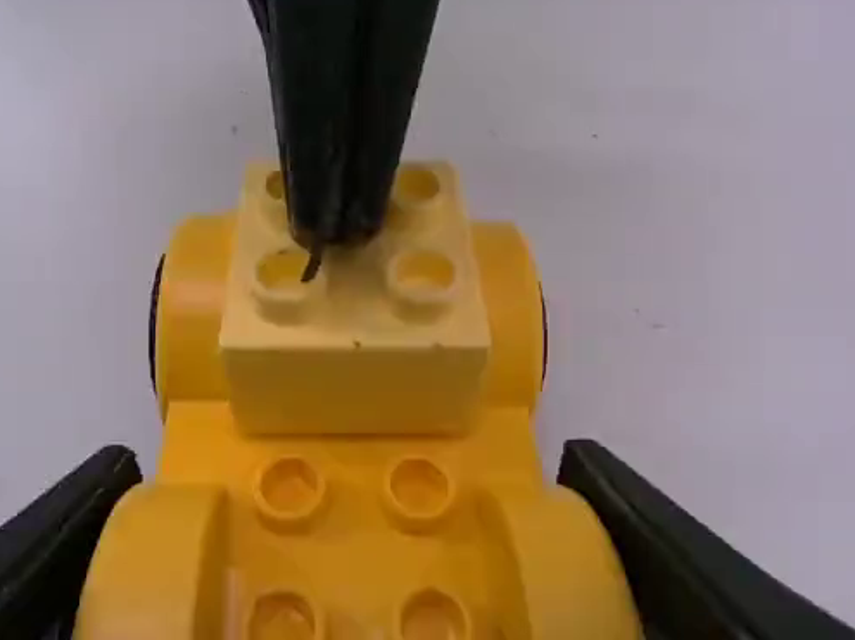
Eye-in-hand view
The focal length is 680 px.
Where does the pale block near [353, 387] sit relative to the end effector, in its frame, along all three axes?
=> 0.0 cm left, 1.7 cm up, 0.1 cm back
